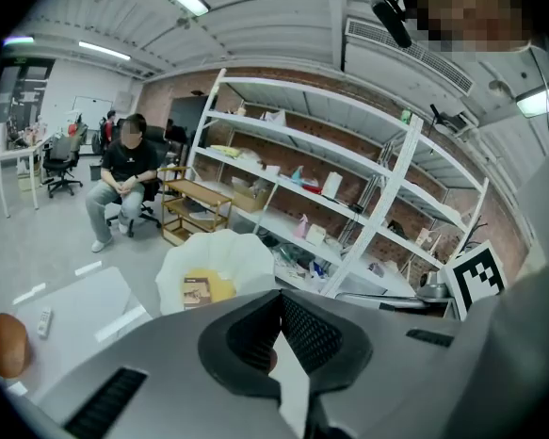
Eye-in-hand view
depth from camera for the book at pixel 198,290
Use meters. Measured from the camera, the book at pixel 198,290 is 0.82 m away.
Which is at less depth: the seat at pixel 216,253 or the spot at pixel 191,284? Of the seat at pixel 216,253 and the spot at pixel 191,284, the one in front from the camera's view is the spot at pixel 191,284.
The spot at pixel 215,139 farther than the spot at pixel 305,89 by? Use meters. The depth of the spot at pixel 215,139 minus the depth of the spot at pixel 305,89 comes out to 1.07 m.
Find the depth of the spot at pixel 309,170. Use meters. The distance from the camera to the spot at pixel 309,170 is 1.69 m.
How far away from the viewer does the spot at pixel 220,138 sit? Use meters. The camera sees the spot at pixel 220,138 at a depth of 1.99 m.
What's the 3D distance the seat at pixel 216,253 to the spot at pixel 305,89? Use meters. Measured point to point, the seat at pixel 216,253 and the spot at pixel 305,89 are 1.61 m apart.
